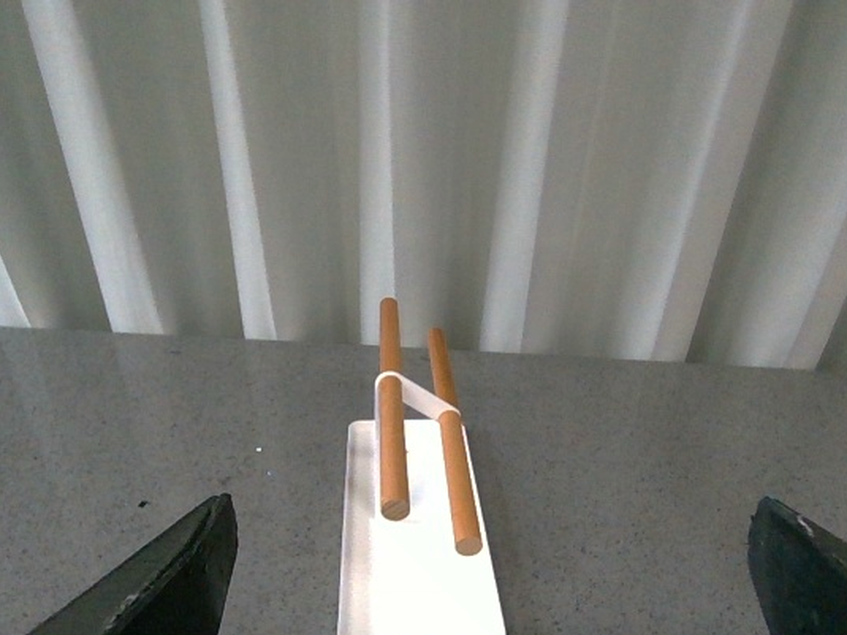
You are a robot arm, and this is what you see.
To get my fingers lined up with the white tray near (417,602), which way and how far do I move sideways, in cm?
Answer: Left by 1.6 centimetres.
Teleop question: on the wrist feed, do I drive up or down to aim at the white tray near (417,602)?
Answer: Down.
The white tray near (417,602): still ahead of the fingertips after they advance 50 centimetres in the direction they face?
Answer: No.
